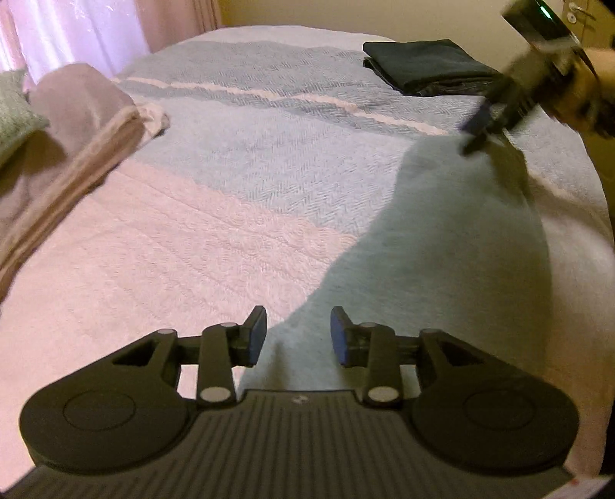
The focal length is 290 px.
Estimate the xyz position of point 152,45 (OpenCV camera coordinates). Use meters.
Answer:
(-0.996, -1.335, 1.283)

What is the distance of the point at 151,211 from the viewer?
298mm

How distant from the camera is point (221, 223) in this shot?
0.281 m

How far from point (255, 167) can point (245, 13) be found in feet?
5.711

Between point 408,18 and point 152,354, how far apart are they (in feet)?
5.761

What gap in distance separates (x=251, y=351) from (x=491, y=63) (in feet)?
5.925

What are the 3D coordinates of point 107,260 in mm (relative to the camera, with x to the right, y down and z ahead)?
(-221, 10, 262)

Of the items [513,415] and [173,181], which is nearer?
[513,415]

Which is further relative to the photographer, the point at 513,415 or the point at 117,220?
the point at 117,220

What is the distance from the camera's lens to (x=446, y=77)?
15.78 inches

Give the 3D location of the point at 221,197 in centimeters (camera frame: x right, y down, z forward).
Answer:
(-9.4, -6.0, 30.3)

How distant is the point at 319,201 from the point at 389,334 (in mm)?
214

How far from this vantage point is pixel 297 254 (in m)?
0.256

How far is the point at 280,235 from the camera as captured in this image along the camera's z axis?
10.62 inches

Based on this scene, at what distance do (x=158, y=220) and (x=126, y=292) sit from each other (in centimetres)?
9.2

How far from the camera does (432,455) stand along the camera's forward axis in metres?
0.041

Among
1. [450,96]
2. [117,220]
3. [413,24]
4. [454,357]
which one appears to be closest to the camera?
[454,357]

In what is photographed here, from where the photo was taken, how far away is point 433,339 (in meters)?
0.089

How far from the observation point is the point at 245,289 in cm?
23.7

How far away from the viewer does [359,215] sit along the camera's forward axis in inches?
10.94

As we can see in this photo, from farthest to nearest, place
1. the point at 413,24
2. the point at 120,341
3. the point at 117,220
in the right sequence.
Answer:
1. the point at 413,24
2. the point at 117,220
3. the point at 120,341

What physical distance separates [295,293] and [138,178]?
11.09 inches

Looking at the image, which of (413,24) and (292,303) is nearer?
(292,303)
